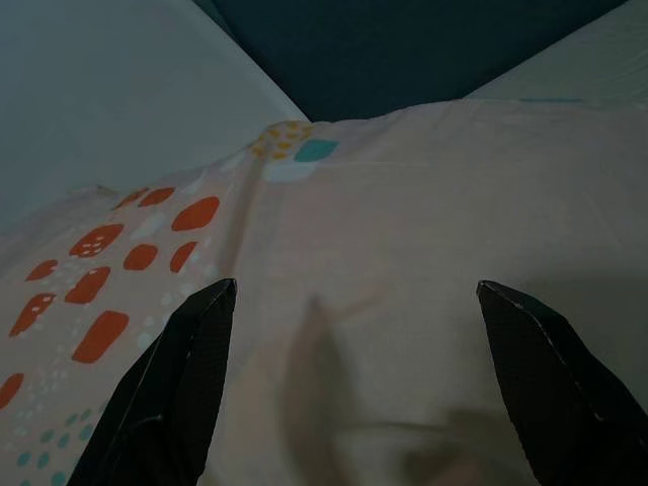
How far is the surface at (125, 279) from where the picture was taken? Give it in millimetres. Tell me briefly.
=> Along the camera's viewing axis, the surface at (125, 279) is 214 mm out.
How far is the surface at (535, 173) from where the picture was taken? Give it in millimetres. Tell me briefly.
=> Along the camera's viewing axis, the surface at (535, 173) is 161 mm out.
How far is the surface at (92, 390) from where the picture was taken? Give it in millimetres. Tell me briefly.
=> Along the camera's viewing axis, the surface at (92, 390) is 180 mm out.
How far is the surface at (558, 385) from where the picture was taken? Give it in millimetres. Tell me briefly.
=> Along the camera's viewing axis, the surface at (558, 385) is 78 mm out.
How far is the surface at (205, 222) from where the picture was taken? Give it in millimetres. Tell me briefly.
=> Along the camera's viewing axis, the surface at (205, 222) is 216 mm out.
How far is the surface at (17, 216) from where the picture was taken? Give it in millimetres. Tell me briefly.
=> Along the camera's viewing axis, the surface at (17, 216) is 456 mm out.
